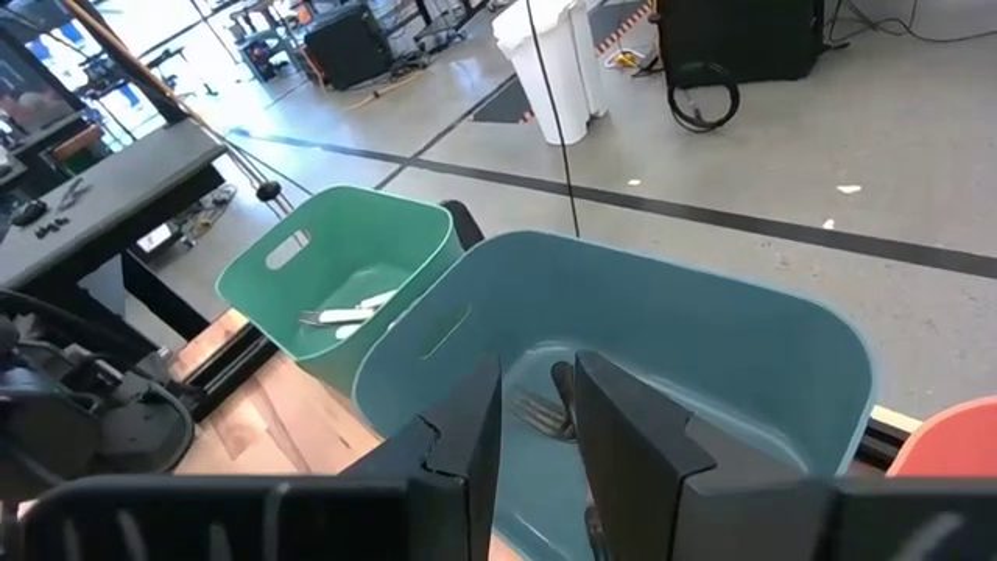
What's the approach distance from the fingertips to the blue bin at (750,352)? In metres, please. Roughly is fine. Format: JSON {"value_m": 0.18}
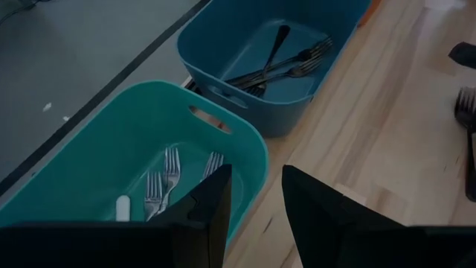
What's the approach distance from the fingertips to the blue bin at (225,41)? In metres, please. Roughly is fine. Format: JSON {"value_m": 0.32}
